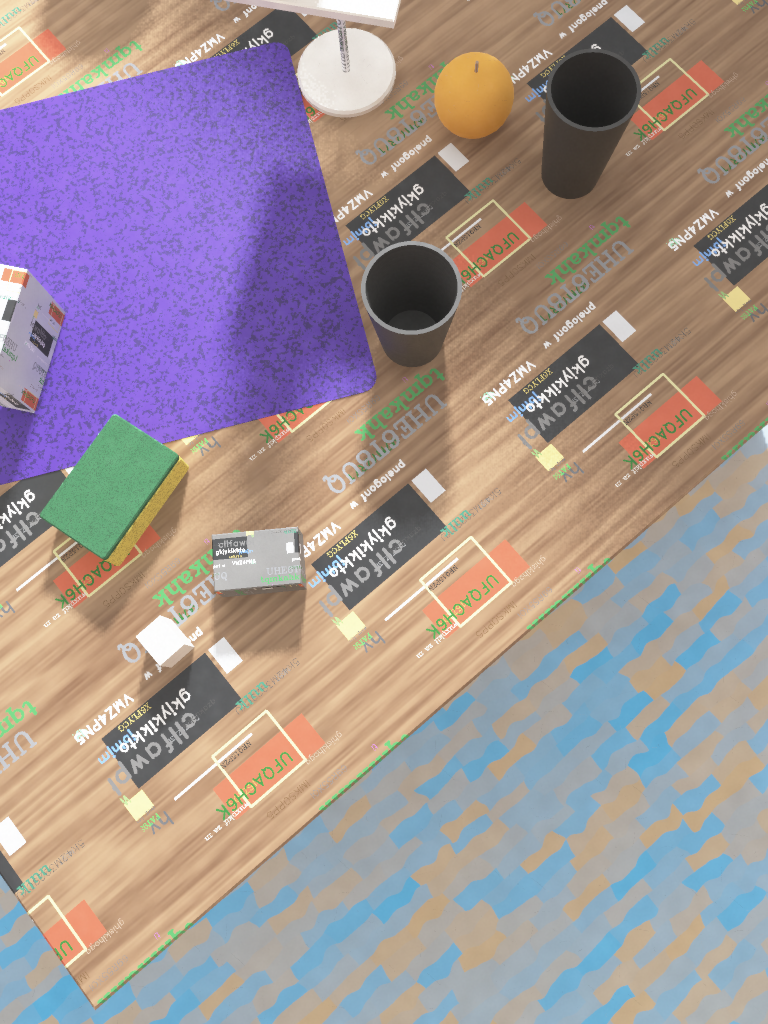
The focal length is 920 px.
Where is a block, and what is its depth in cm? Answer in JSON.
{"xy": [165, 642], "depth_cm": 64.0}
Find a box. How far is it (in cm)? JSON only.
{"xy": [258, 562], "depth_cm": 64.8}
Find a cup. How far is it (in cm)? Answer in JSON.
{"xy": [411, 300], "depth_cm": 70.2}
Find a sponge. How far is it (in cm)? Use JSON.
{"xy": [115, 490], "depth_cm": 65.9}
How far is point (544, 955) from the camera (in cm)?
120.1
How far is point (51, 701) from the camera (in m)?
0.67
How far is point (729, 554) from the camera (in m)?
1.30
